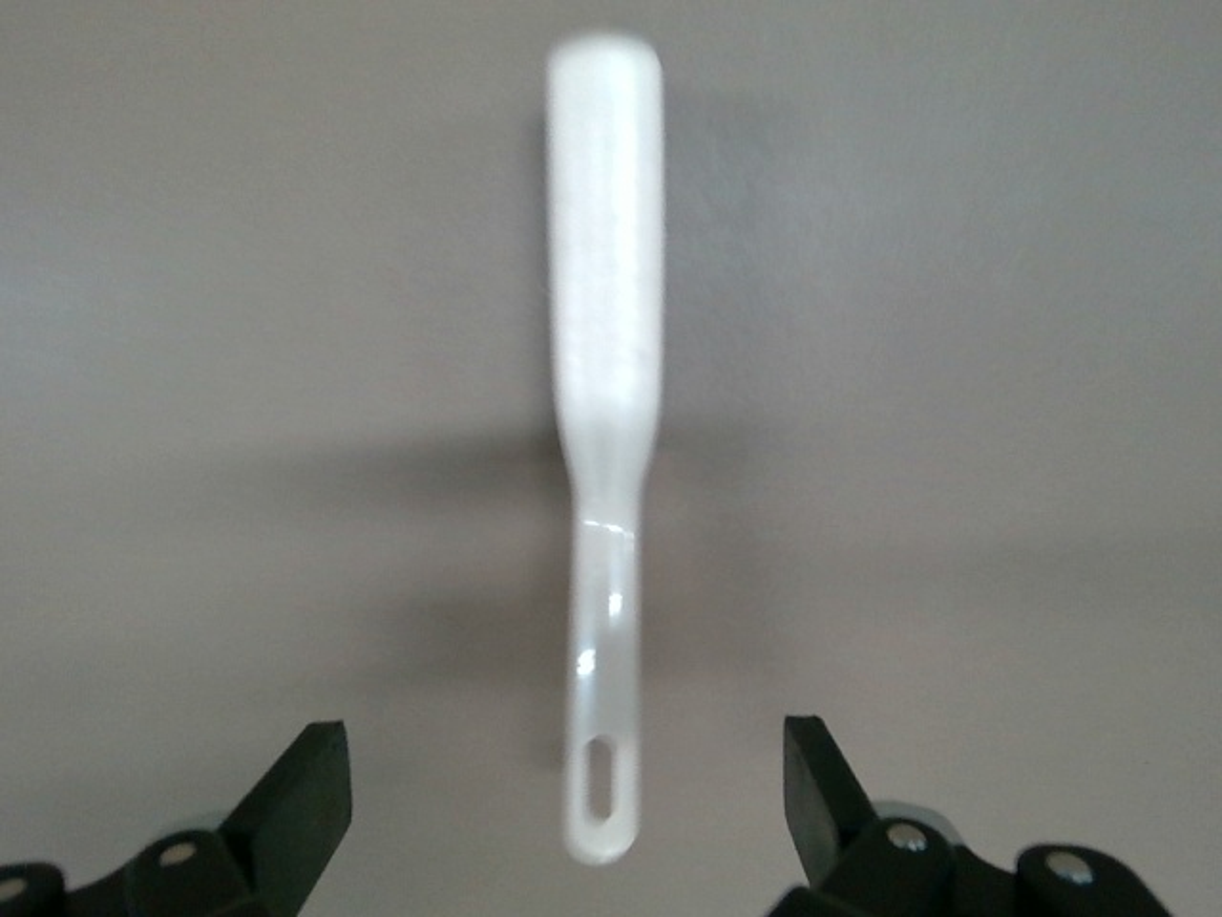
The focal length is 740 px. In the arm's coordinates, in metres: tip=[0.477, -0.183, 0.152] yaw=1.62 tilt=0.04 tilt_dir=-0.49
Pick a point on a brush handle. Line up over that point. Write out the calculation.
Brush handle: at (604, 77)
Going straight down, the gripper lands at: (588, 584)
Error right in the picture ≈ 0.008 m
Error up in the picture ≈ 0.174 m
Picture right, in the arm's axes = (cos(yaw), sin(yaw)) = (cos(1.62), sin(1.62)) = (-0.049, 0.999)
Picture up, in the arm's axes = (-sin(yaw), cos(yaw)) = (-0.999, -0.049)
Move = error right × picture right + error up × picture up = 0.008 × (-0.049, 0.999) + 0.174 × (-0.999, -0.049) = (-0.174, -0.001) m
Target = tip + move = (0.477, -0.183) + (-0.174, -0.001) = (0.303, -0.184) m
Distance to move = √((-0.174)² + (-0.001)²) = 0.174 m
Lined up before the move (within 0.02 m)? 0.174 ≥ 0.02, so no
